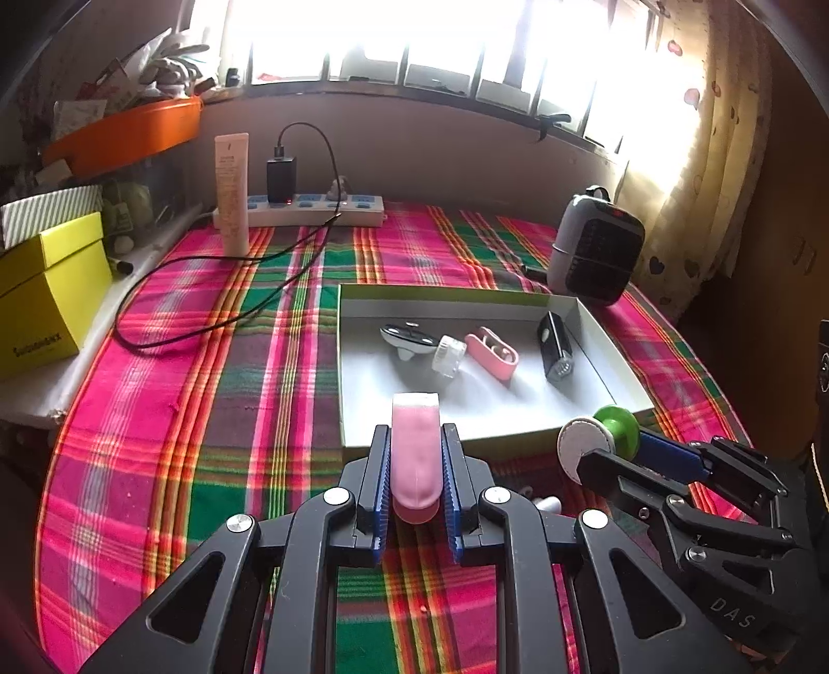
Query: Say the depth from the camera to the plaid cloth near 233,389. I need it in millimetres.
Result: 201mm
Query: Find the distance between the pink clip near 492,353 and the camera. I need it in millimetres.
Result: 243mm
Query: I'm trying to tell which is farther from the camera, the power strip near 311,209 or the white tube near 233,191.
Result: The power strip
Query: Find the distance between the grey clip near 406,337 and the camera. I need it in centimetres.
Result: 23.0cm
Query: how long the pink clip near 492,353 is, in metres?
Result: 0.047m
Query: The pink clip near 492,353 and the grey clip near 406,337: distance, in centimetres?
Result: 6.9cm
